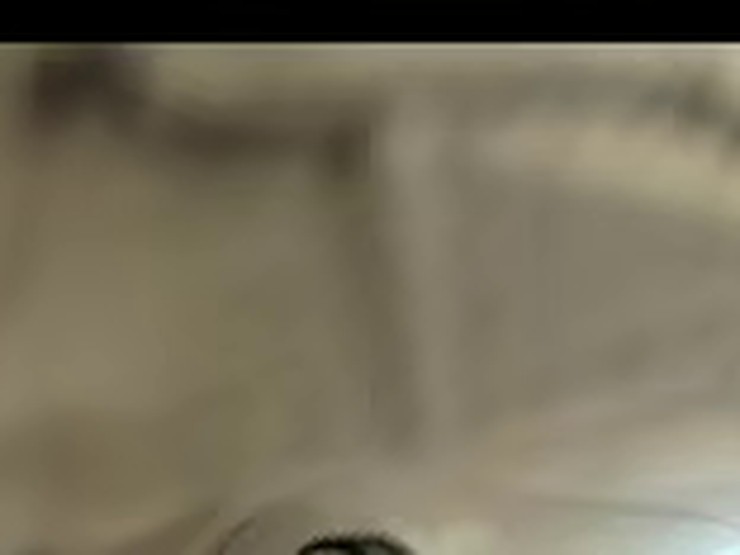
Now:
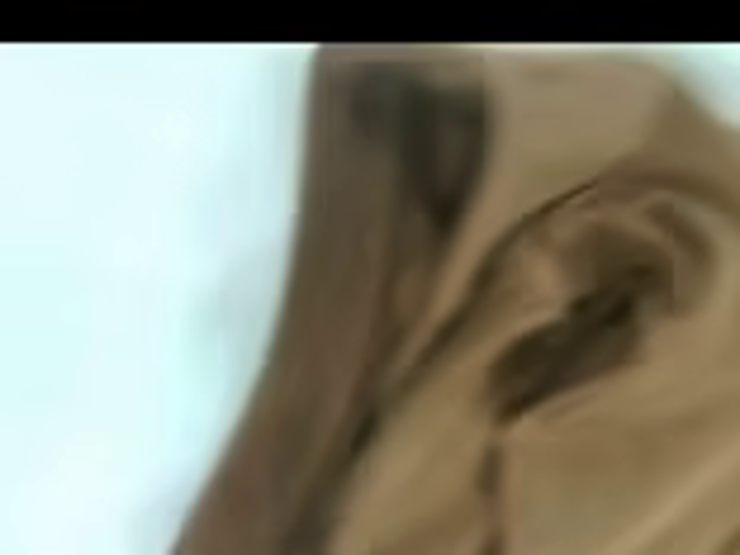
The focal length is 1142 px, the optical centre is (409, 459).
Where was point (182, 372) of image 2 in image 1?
out of view
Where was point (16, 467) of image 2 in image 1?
out of view
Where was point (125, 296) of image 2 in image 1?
out of view
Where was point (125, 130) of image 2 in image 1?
out of view
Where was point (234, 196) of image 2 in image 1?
out of view
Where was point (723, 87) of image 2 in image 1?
out of view
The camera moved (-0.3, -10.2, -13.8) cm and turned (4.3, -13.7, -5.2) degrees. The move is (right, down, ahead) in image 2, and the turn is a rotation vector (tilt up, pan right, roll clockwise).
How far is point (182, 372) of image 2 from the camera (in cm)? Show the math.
Same point in image 1: out of view, so can't triangulate
Depth by eye: about 28.1 cm
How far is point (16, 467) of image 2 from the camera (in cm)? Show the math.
Same point in image 1: out of view, so can't triangulate
Depth by eye: about 27.1 cm
